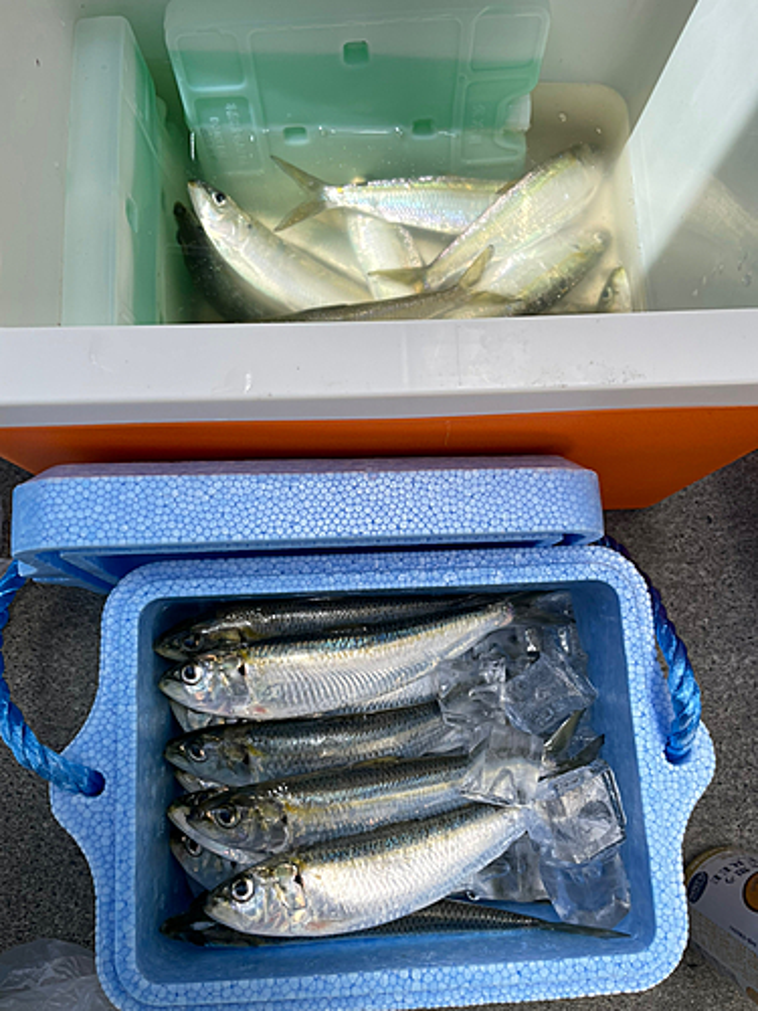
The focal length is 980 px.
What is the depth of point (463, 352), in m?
0.40
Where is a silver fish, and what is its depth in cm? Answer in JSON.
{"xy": [411, 923], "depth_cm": 45.8}
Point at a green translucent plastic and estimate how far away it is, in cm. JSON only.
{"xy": [118, 187], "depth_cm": 54.7}
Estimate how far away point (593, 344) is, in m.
0.40
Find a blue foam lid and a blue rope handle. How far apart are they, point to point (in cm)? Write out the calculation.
Blue foam lid: at (292, 510), depth ≈ 42.5 cm
Blue rope handle: at (676, 670), depth ≈ 42.3 cm
Difference across the image ≈ 18.0 cm
Depth difference = 42.5 − 42.3 = 0.2 cm
Total distance = √(difference across the image² + depth difference²) = √(18.0² + 0.2²) = 18.0 cm
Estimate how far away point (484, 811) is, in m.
0.45
